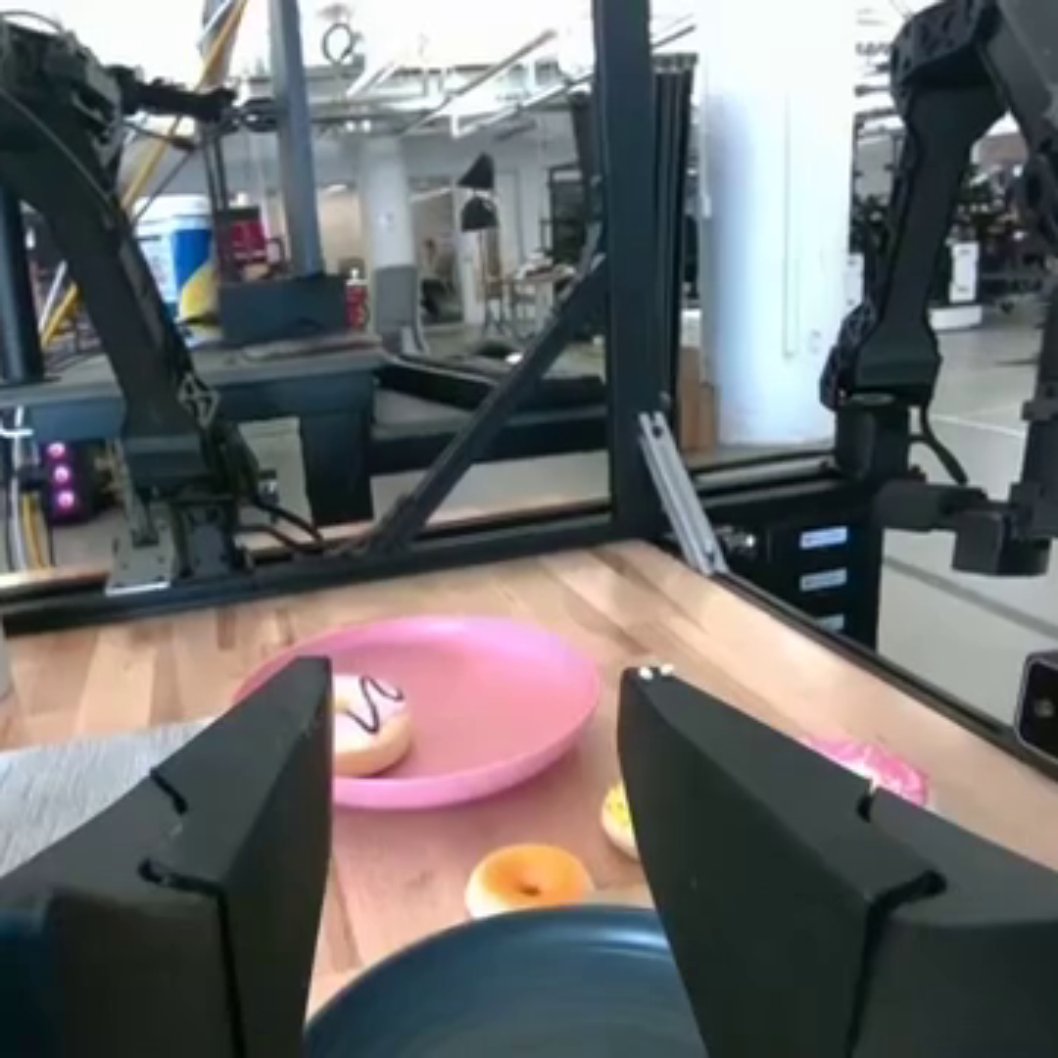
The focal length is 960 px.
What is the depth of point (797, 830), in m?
0.071
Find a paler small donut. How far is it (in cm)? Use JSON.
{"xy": [533, 877], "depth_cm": 36.5}
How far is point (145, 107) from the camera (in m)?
1.050
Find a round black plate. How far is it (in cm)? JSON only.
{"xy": [533, 983], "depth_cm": 30.0}
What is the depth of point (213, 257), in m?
1.182
